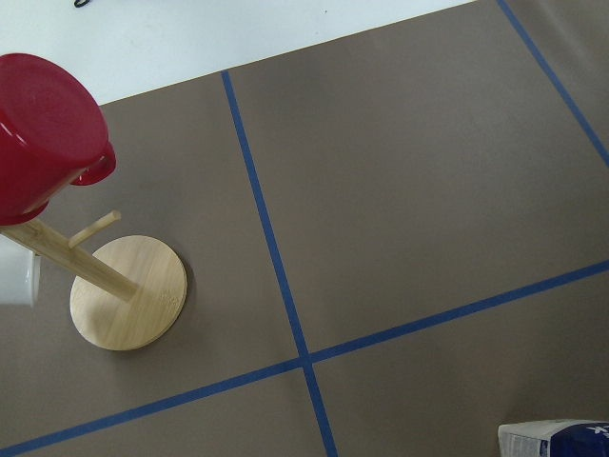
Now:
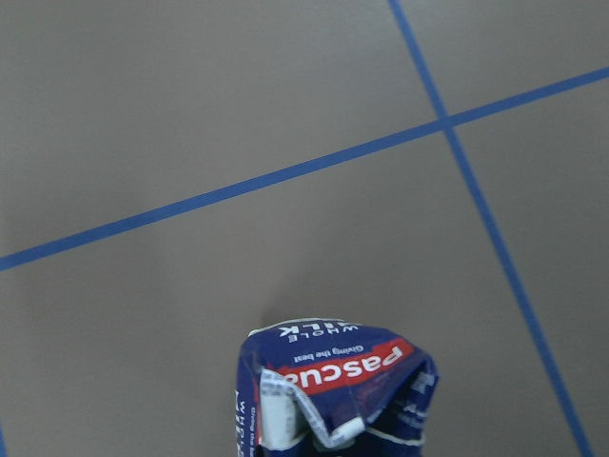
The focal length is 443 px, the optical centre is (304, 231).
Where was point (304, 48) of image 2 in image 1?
[538, 187]
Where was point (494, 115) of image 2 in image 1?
out of view
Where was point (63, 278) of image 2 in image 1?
[377, 365]
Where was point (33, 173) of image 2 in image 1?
[347, 284]
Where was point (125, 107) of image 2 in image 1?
[407, 235]
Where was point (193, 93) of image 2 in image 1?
[457, 224]
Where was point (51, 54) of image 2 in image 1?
[351, 198]
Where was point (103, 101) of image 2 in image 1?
[391, 231]
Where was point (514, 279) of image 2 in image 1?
out of view
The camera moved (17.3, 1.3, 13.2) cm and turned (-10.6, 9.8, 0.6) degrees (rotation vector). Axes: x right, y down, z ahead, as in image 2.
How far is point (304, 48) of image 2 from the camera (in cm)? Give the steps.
Match in image 1: (538, 187)
Lens distortion: small
Corrected for the turn = (538, 187) rotated by (10.6, -9.8, -0.6) degrees = (454, 106)
Disparity in x = 454 - 304 = 150 px
Pixels from centre = 454 - 304 = 150 px
Depth = (focal length * move right - pixels from centre * move ahead) / disparity = (443 * 17.3 - 150 * 13.2) / 150 = (7663.9 - 1980) / 150 = 5683.9 / 150 = 37.9 cm
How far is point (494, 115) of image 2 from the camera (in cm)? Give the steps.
Match in image 1: out of view, so can't triangulate
Estimated depth ~ 38.2 cm
